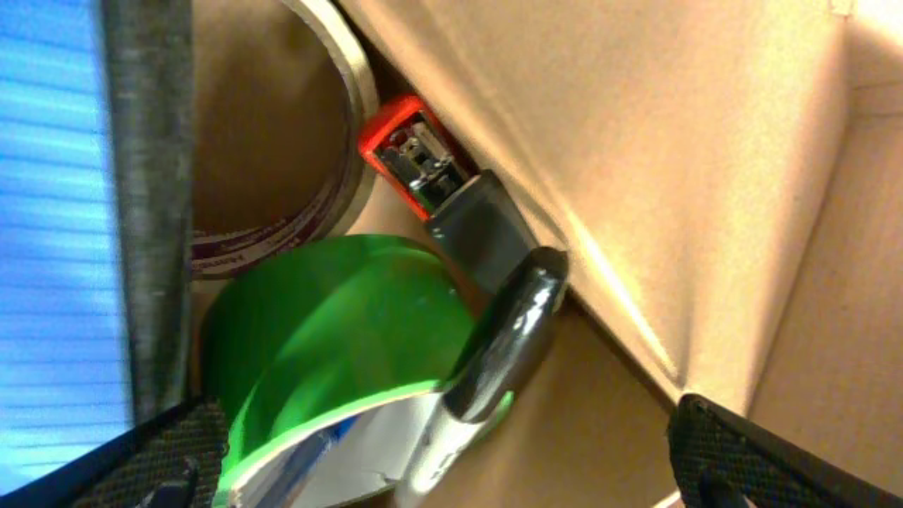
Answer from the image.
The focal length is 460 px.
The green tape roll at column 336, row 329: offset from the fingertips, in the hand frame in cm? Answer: Left 2.7 centimetres, then up 0.7 centimetres, then forward 2.2 centimetres.
